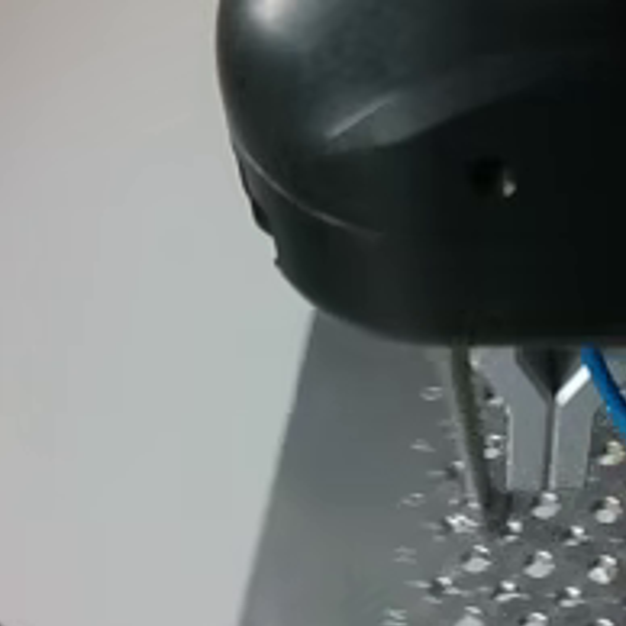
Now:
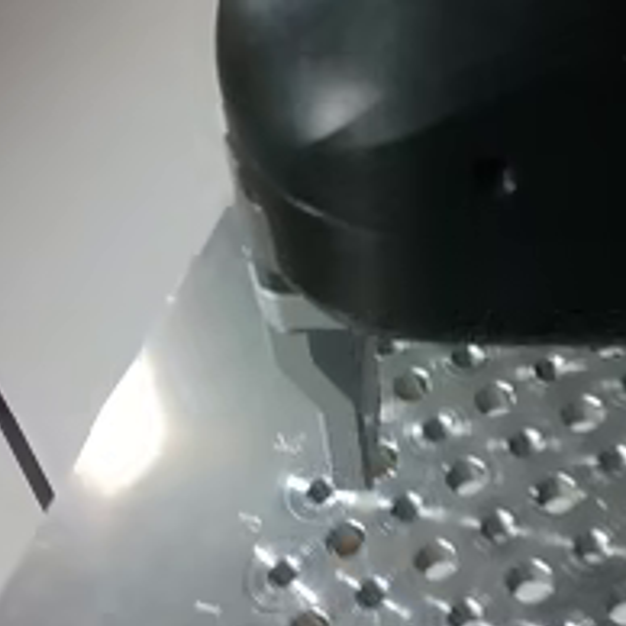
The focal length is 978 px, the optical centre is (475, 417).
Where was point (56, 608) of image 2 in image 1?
out of view
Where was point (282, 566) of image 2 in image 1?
out of view
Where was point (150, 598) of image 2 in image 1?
out of view
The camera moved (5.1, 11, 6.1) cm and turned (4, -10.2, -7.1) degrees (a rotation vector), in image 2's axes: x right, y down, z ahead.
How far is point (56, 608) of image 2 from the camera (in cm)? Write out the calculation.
Same point in image 1: out of view, so can't triangulate
Depth by eye: about 20.9 cm
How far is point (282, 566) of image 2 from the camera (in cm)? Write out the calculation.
Same point in image 1: out of view, so can't triangulate
Depth by eye: about 20.3 cm
